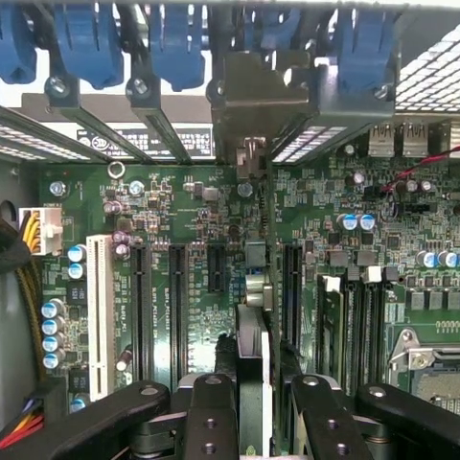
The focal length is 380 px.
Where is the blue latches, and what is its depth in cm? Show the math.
Location: (175, 38)
Edges: (149, 49), (200, 45)
Span in the image = √((200 - 149)² + (49 - 45)²) = 51 px
True span ≈ 1.1 cm
Depth = focal length × true span / span in the image = 380 × 1.1 / 51 = 8.2 cm
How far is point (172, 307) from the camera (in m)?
0.207
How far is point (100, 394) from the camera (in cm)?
19.5
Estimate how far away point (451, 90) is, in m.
0.139
